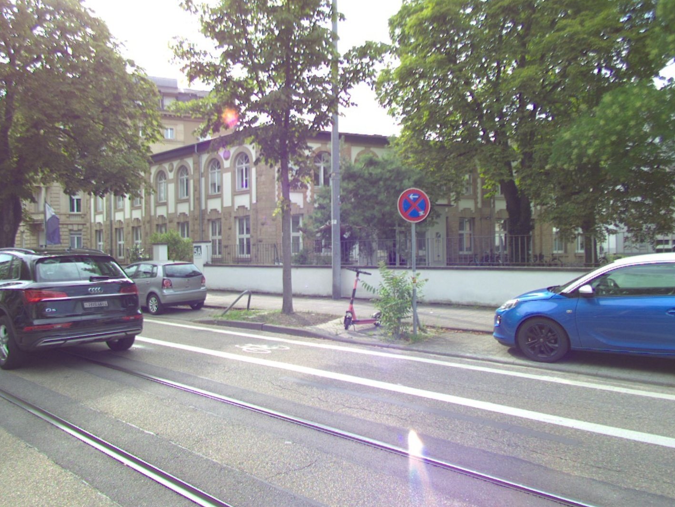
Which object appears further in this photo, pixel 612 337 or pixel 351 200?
pixel 351 200

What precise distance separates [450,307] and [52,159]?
1618 cm

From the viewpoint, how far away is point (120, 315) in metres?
5.46

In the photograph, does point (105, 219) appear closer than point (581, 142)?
No

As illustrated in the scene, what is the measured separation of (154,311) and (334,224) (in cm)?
1257

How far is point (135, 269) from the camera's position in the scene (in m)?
6.74

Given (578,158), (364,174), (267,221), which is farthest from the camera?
(267,221)

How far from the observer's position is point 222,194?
88.8 ft

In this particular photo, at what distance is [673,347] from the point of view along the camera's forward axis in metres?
6.29

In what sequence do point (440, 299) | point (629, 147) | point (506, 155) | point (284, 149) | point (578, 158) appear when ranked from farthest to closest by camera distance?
point (506, 155)
point (578, 158)
point (629, 147)
point (440, 299)
point (284, 149)

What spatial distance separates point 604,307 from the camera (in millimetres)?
6651

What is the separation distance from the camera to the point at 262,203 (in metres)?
25.1

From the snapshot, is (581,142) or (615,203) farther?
(615,203)

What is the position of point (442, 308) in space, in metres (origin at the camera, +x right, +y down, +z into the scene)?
(2.63, 1.35, 12.54)

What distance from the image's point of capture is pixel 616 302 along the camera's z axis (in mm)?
6621

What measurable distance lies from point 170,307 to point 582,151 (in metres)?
15.1

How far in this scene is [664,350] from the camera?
6.37 m

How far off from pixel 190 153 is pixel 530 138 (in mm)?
18771

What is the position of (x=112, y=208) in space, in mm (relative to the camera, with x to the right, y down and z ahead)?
(-17096, -3286, 34475)

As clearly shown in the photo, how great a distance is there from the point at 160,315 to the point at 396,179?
1561 cm

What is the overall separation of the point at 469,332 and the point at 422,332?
966 millimetres

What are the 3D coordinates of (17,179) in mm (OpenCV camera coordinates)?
(-15027, -3395, 20832)

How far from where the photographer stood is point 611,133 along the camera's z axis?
1593 centimetres
